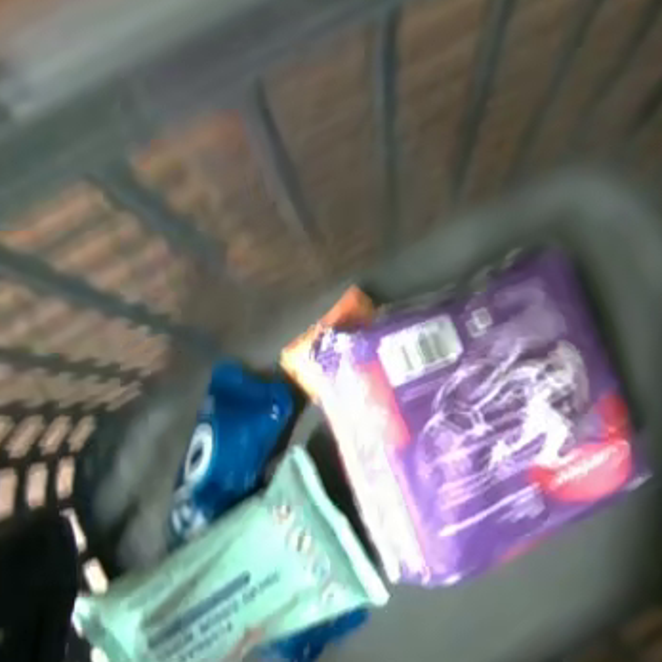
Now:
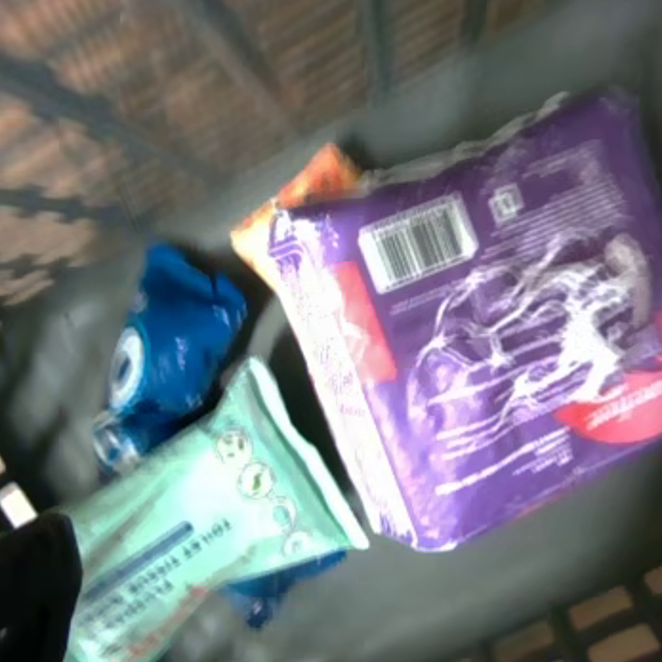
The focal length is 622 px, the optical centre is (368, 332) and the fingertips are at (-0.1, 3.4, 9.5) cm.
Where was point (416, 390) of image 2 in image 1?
[423, 453]
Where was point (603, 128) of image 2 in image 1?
[544, 269]
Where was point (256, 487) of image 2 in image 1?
[300, 546]
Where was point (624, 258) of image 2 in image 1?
[566, 356]
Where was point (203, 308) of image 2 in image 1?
[259, 405]
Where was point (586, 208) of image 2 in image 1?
[536, 323]
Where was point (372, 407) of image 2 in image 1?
[393, 466]
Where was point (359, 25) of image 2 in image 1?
[377, 203]
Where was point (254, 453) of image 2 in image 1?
[299, 518]
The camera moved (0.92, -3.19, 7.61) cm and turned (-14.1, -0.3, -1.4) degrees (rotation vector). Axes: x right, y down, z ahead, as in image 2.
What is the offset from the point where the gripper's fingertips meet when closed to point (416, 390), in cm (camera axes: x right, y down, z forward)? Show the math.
Match in image 1: (423, 453)
Lens distortion: small
Corrected for the turn = (423, 453) rotated by (14.1, 0.3, 1.4) degrees = (424, 300)
Disparity in y = 300 - 390 = -90 px
Pixels from centre = 300 - 332 = -32 px
Depth = (focal length × move down - pixels from centre × move ahead) / disparity = (622 × (-3.19) - (-32) × 7.61) / (-90) = (-1984.18 - (-243.52)) / (-90) = -1740.66 / (-90) = 19.3 cm
Right of the camera = (x - centre x) × depth / focal length = (416 - 368) × 19.3 / 622 = 1.5 cm
Down from the camera = (y - centre y) × depth / focal length = (390 - 332) × 19.3 / 622 = 1.8 cm
Offset = (right, down, depth) - fingertips = (1.5, 1.8, 19.3) - (-0.1, 3.4, 9.5) = (1.6, -1.6, 9.8) cm
Between the fingers? no
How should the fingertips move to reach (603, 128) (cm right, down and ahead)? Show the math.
Match in image 1: (544, 269)
Lens distortion: small
Corrected for the turn = (544, 269) rotated by (14.1, 0.3, 1.4) degrees = (561, 112)
Disparity in x = 561 - 603 = -42 px
Pixels from centre = 561 - 368 = 193 px
Depth = (focal length × move right - pixels from centre × move ahead) / disparity = (622 × 0.92 - 193 × 7.61) / (-42) = (572.24 - 1468.73) / (-42) = -896.49 / (-42) = 21.3 cm
Right of the camera = (x - centre x) × depth / focal length = (603 - 368) × 21.3 / 622 = 8.0 cm
Down from the camera = (y - centre y) × depth / focal length = (128 - 332) × 21.3 / 622 = -7.0 cm
Offset = (right, down, depth) - fingertips = (8.0, -7.0, 21.3) - (-0.1, 3.4, 9.5) = (8.1, -10.4, 11.8) cm
Between the fingers? no
